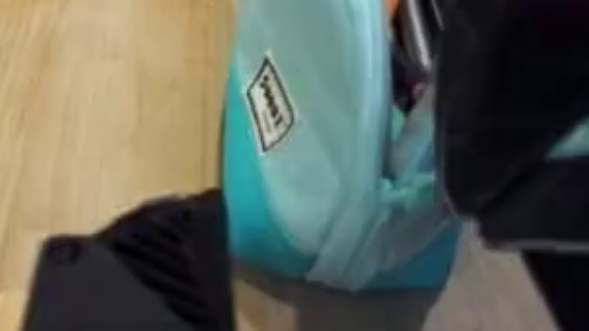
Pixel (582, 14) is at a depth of 0.140 metres.
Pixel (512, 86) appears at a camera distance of 0.149 metres.
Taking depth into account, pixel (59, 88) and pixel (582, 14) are 0.225 metres apart.
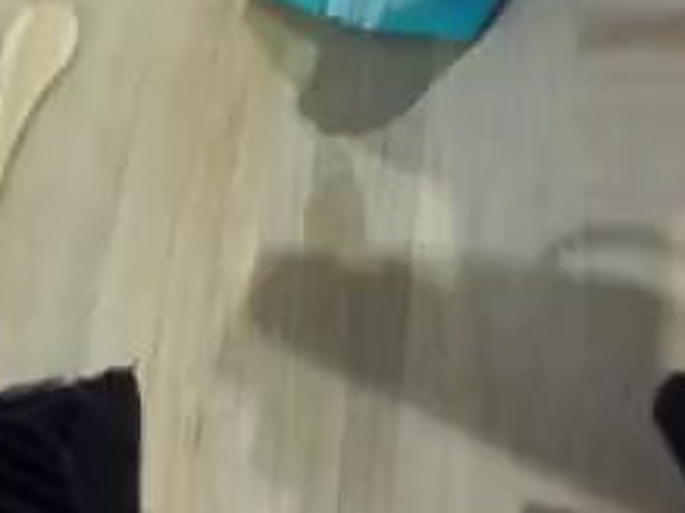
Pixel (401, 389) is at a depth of 0.325 metres.
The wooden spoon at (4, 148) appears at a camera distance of 0.356 metres.
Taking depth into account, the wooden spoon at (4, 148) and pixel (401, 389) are 0.147 metres apart.
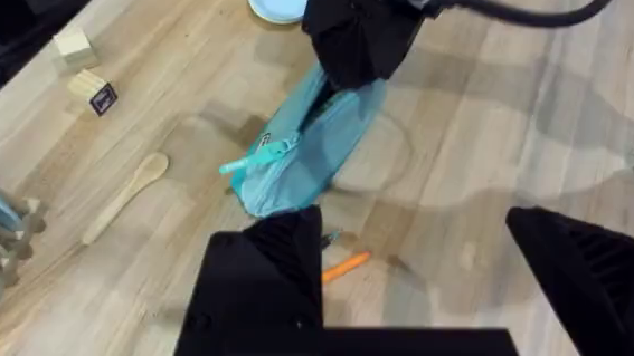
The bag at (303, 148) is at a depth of 0.350 metres.
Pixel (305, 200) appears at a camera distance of 0.399 metres.
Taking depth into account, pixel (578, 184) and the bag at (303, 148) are 0.343 metres apart.
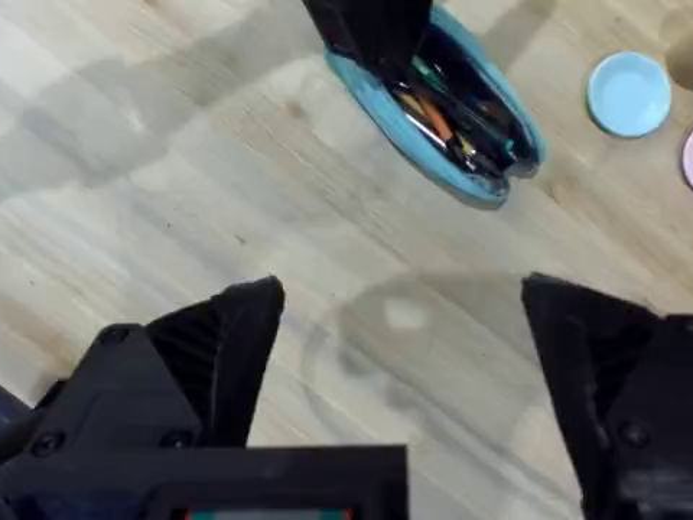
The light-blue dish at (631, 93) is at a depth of 0.474 metres.
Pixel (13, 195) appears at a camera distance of 0.517 metres.
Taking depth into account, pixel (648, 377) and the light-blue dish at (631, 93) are 0.452 metres apart.
